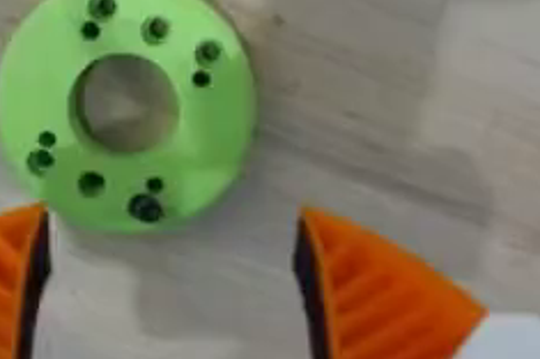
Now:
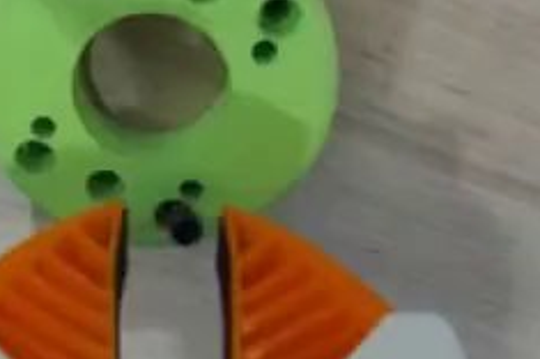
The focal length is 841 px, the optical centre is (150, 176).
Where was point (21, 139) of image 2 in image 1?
[31, 149]
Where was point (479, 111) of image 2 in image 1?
[368, 130]
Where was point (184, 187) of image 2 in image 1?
[150, 184]
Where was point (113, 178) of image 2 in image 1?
[98, 178]
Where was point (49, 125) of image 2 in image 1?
[51, 137]
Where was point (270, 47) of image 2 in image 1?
[204, 76]
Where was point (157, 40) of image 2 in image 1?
[129, 80]
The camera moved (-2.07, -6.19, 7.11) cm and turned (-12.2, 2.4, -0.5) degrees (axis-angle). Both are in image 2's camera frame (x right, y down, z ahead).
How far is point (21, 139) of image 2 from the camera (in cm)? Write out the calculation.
Same point in image 1: (31, 149)
Lens distortion: small
Without the rotation = (31, 149) rotated by (12.2, -2.4, 0.5) degrees = (-8, -36)
Parallax in y = -36 - 139 = -175 px
Pixels from centre = -36 - 176 = -212 px
Depth = (focal length * move down - pixels from centre * move ahead) / parallax = (841 * (-6.19) - (-212) * 7.11) / (-175) = (-5205.79 - (-1507.32)) / (-175) = -3698.47 / (-175) = 21.1 cm
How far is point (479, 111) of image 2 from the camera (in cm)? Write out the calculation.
Same point in image 1: (368, 130)
Lens distortion: small
Without the rotation = (368, 130) rotated by (12.2, -2.4, 0.5) degrees = (339, -51)
Parallax in y = -51 - 111 = -162 px
Pixels from centre = -51 - 176 = -227 px
Depth = (focal length * move down - pixels from centre * move ahead) / parallax = (841 * (-6.19) - (-227) * 7.11) / (-162) = (-5205.79 - (-1613.97)) / (-162) = -3591.82 / (-162) = 22.2 cm
